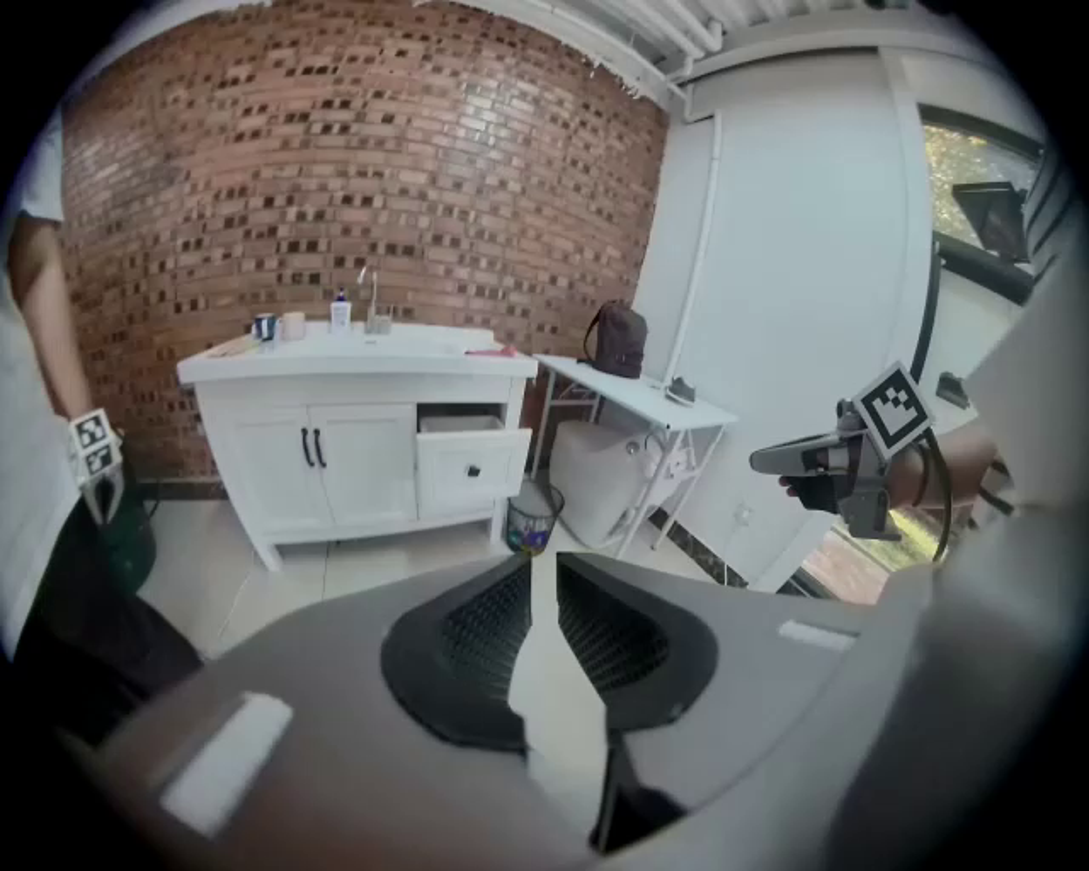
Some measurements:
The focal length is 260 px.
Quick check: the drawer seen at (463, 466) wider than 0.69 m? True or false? False.
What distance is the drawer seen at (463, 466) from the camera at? About 25 in.
